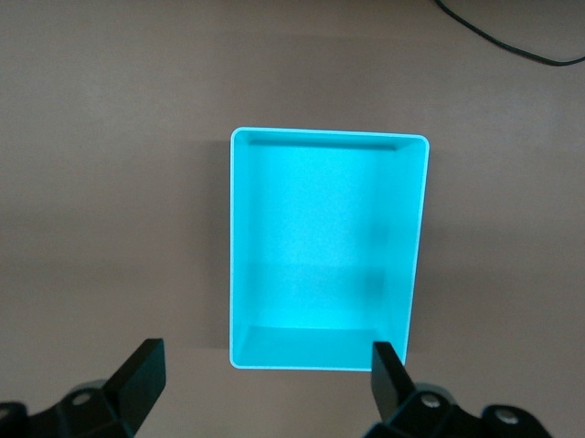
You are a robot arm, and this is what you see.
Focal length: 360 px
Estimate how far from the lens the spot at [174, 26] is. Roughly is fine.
about 0.45 m

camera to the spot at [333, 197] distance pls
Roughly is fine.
about 0.49 m

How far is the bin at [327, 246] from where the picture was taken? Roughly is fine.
about 0.51 m

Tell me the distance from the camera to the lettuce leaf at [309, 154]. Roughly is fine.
not in frame

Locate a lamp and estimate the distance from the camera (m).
no lamp visible

